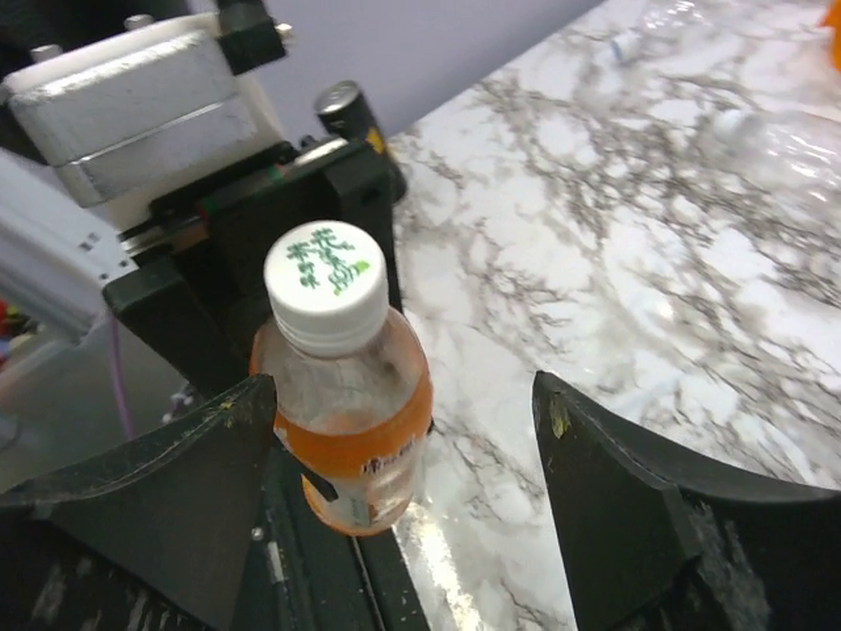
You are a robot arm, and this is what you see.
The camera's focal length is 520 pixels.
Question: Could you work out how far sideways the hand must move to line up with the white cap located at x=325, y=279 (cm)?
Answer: Left 2 centimeters.

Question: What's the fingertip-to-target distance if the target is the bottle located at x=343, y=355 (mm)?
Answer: ~22 millimeters.

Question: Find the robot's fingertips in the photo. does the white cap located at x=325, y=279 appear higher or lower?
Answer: Higher.

